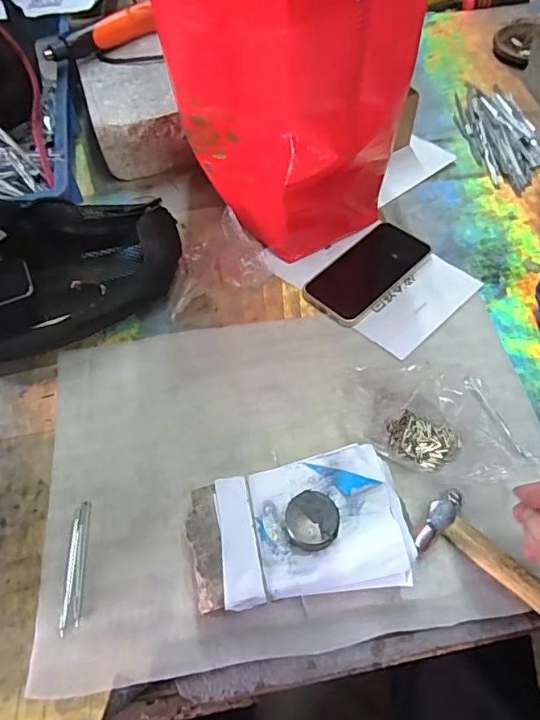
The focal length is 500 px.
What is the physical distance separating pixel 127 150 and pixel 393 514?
1.696ft

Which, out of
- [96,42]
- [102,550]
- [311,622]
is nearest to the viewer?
[311,622]

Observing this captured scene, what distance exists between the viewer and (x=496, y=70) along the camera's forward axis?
2.415 feet

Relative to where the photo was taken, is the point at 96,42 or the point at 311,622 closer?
the point at 311,622

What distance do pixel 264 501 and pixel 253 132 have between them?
0.337 metres

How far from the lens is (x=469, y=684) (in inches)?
16.15

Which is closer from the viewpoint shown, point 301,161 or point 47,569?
point 47,569

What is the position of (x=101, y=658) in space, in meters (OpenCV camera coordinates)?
(-0.121, 0.214, 0.363)

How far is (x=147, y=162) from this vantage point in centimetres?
63.3

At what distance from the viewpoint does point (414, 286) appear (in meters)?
0.539

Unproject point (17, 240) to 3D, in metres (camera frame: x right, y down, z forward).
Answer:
(-0.257, -0.122, 0.510)

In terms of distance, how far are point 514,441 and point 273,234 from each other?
320mm

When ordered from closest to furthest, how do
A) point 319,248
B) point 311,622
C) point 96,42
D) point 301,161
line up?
point 311,622, point 301,161, point 319,248, point 96,42

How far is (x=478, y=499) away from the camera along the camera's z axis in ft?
1.342

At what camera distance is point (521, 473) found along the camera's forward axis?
411mm

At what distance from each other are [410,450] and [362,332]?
132 millimetres

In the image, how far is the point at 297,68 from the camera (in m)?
0.385

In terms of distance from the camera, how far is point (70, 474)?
0.443 m

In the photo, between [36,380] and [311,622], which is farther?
[36,380]

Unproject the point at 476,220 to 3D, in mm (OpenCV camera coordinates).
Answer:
(243, -165, 585)

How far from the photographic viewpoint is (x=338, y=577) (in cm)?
35.6

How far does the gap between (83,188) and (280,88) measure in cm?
34.7

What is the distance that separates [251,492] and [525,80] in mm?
722
